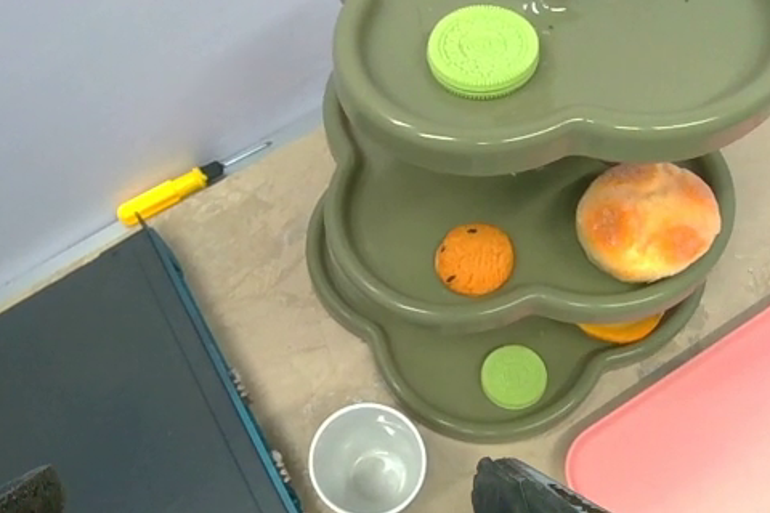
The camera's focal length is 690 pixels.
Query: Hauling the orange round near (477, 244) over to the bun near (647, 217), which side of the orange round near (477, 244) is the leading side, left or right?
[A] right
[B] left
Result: [A]
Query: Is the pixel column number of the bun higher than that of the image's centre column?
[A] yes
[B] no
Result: [A]
